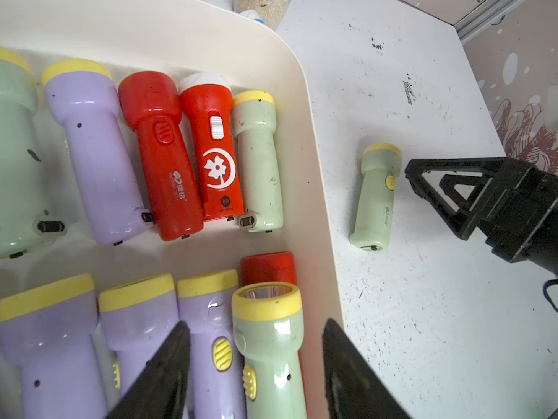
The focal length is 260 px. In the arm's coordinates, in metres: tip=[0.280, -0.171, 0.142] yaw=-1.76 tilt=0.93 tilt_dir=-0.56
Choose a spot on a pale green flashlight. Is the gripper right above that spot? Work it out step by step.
Pale green flashlight: pixel (382, 155)
Spot straight below the gripper: (197, 313)
Offset right in the image ≈ 0.211 m
Offset up in the image ≈ 0.154 m
Image right, in the arm's axes = (cos(yaw), sin(yaw)) = (cos(-1.76), sin(-1.76)) = (-0.188, -0.982)
Image up, in the arm's axes = (-sin(yaw), cos(yaw)) = (0.982, -0.188)
Move = offset right × image right + offset up × image up = 0.211 × (-0.188, -0.982) + 0.154 × (0.982, -0.188) = (0.112, -0.236) m
Goal = tip + move = (0.280, -0.171) + (0.112, -0.236) = (0.392, -0.407) m
Length of the move = √(0.112² + (-0.236)²) = 0.261 m
Lined up (within 0.02 m)? 0.261 ≥ 0.02, so no
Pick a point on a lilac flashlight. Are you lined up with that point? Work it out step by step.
Lilac flashlight: pixel (48, 317)
Spot straight below the gripper: (197, 313)
Offset right in the image ≈ -0.078 m
Offset up in the image ≈ 0.000 m
Image right, in the arm's axes = (cos(yaw), sin(yaw)) = (cos(-1.76), sin(-1.76)) = (-0.188, -0.982)
Image up, in the arm's axes = (-sin(yaw), cos(yaw)) = (0.982, -0.188)
Move = offset right × image right + offset up × image up = -0.078 × (-0.188, -0.982) + 0.000 × (0.982, -0.188) = (0.015, 0.077) m
Goal = tip + move = (0.280, -0.171) + (0.015, 0.077) = (0.295, -0.094) m
Length of the move = √(0.015² + 0.077²) = 0.078 m
Lined up (within 0.02 m)? 0.078 ≥ 0.02, so no
